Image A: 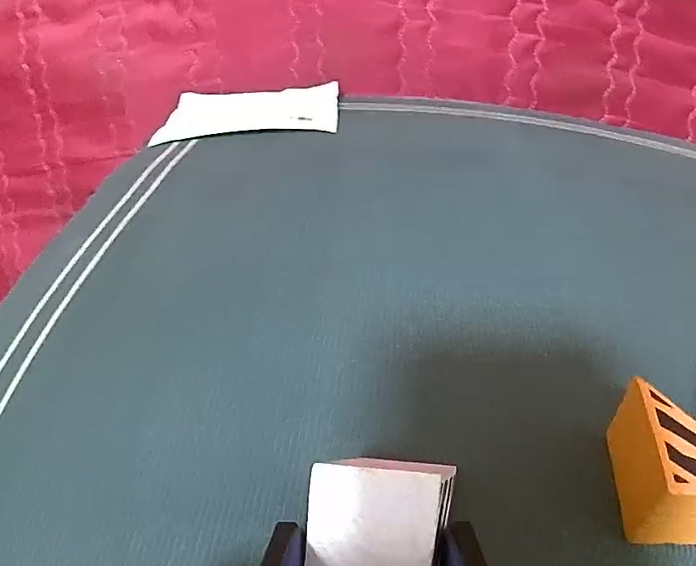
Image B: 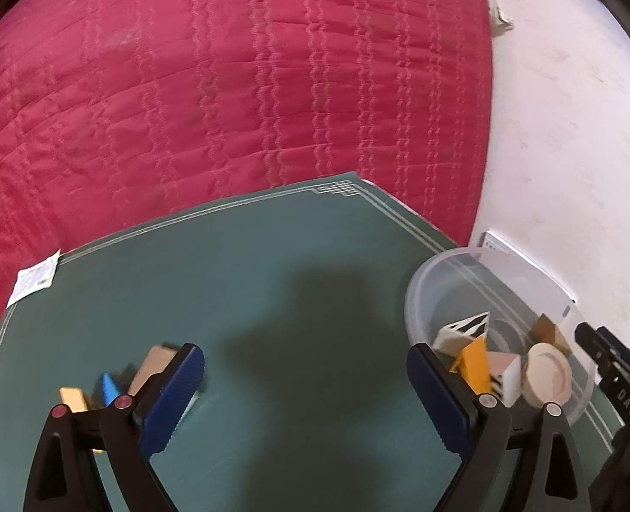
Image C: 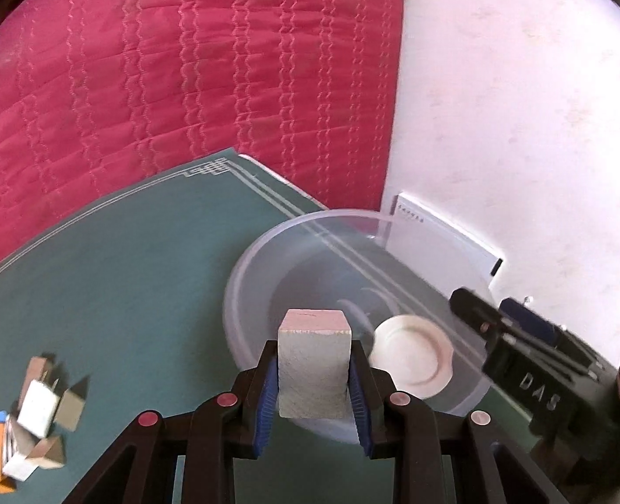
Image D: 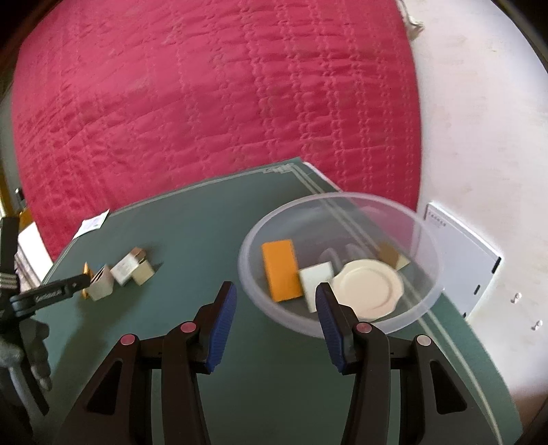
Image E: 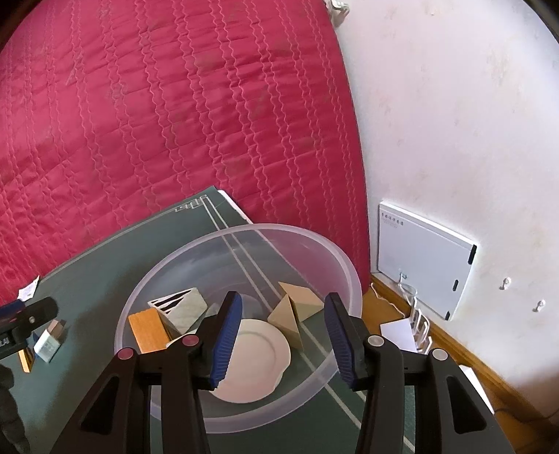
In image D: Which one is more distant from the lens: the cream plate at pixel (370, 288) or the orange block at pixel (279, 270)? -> orange block
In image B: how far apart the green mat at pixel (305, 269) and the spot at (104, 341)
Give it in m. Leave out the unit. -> 0.249
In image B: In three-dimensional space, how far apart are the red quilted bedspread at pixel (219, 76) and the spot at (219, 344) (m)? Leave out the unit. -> 0.409
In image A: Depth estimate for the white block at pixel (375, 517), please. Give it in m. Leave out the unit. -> 0.098
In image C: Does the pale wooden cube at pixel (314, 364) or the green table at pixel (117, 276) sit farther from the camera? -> green table
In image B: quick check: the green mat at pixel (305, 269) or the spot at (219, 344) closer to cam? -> spot at (219, 344)
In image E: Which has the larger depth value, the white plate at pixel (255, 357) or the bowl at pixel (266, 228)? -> bowl
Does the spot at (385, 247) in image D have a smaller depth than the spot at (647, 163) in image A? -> Yes.
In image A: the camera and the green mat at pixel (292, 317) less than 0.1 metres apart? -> No.
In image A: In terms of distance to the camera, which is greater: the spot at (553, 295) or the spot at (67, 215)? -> spot at (67, 215)
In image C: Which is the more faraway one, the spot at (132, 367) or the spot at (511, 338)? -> spot at (132, 367)
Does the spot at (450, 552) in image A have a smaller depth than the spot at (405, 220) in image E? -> Yes.
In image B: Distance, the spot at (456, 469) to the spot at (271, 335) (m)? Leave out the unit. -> 0.194
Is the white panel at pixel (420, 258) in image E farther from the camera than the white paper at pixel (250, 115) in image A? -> Yes.
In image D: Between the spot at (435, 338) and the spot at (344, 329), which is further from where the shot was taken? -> spot at (435, 338)
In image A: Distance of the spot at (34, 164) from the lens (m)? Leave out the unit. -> 0.527
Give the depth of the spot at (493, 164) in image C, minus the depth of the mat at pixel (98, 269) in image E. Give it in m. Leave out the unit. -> 0.220
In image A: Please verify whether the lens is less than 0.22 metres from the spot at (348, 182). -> No.
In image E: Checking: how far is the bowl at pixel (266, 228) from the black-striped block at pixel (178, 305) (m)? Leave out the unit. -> 0.132
